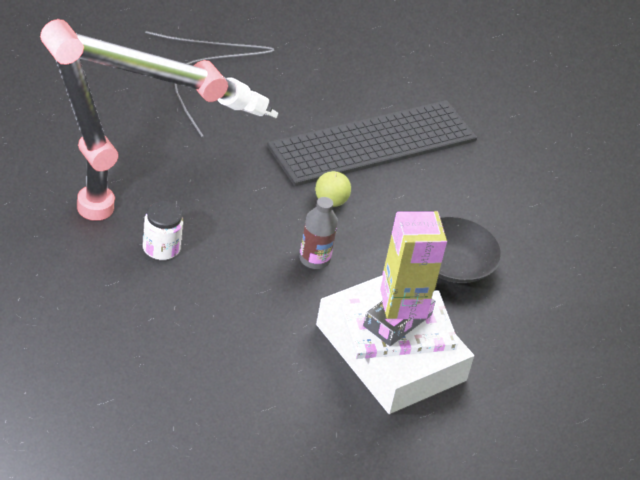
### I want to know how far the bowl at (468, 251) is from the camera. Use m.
Roughly 3.16 metres

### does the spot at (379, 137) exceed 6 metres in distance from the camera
Nope

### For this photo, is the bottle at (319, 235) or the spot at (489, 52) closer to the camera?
The bottle at (319, 235)

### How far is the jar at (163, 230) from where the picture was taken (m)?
Roughly 2.99 metres

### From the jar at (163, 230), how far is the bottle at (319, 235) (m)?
Roughly 0.29 metres

